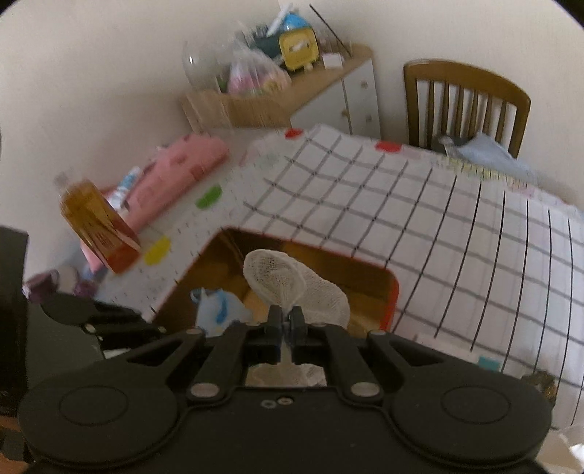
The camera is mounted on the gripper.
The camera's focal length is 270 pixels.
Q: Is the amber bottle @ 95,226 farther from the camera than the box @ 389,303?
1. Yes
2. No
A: 1
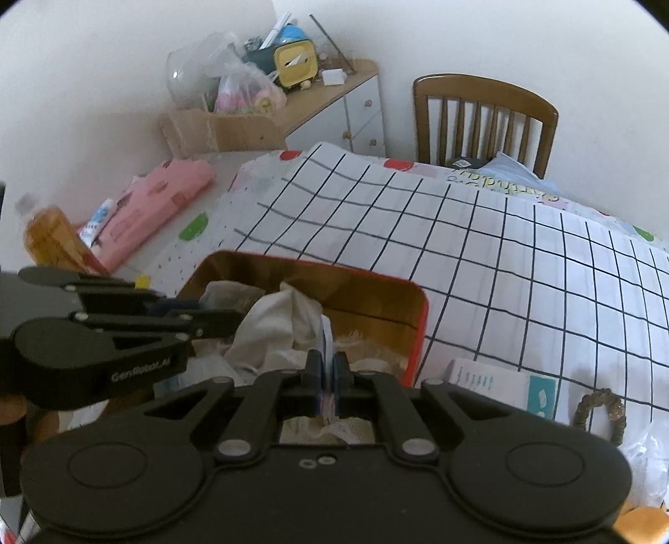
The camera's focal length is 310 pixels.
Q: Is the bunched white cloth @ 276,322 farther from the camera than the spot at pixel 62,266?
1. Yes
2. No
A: 2
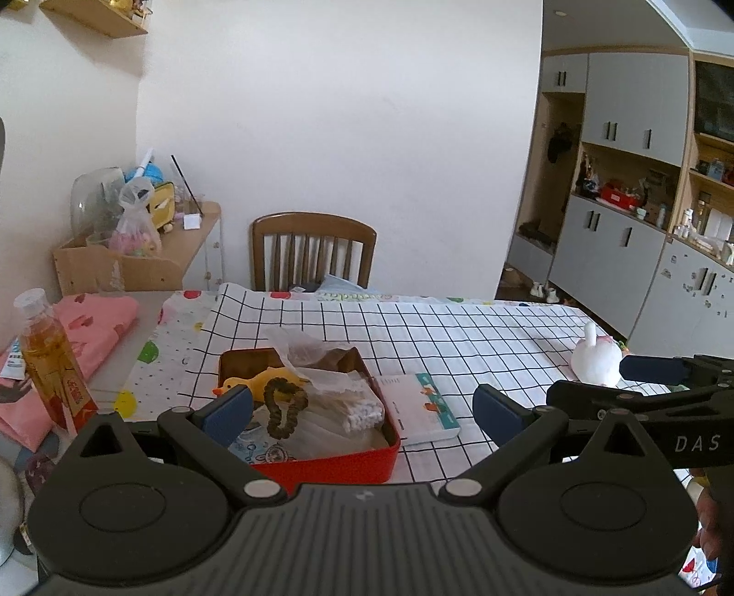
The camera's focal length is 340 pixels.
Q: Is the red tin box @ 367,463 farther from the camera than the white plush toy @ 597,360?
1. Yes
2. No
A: 2
